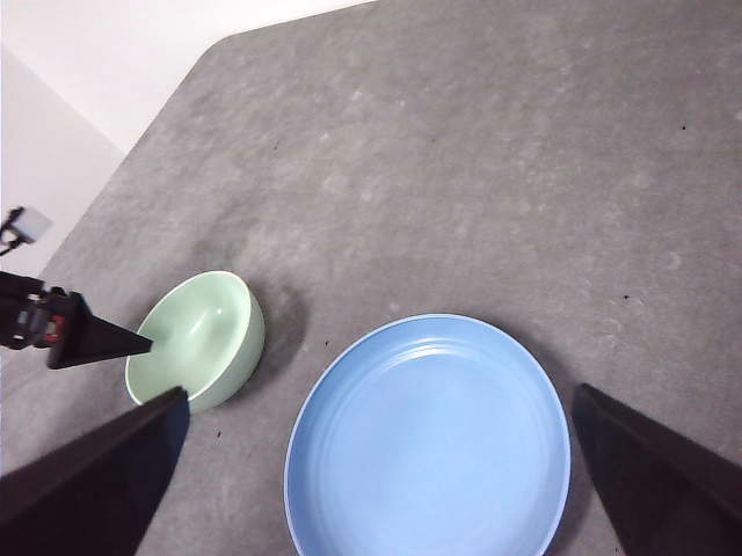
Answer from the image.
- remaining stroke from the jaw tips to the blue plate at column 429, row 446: 190mm
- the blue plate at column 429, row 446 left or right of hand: Right
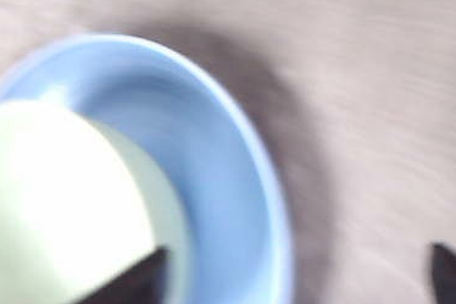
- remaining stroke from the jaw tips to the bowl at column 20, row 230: 124mm
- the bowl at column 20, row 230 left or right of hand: Left
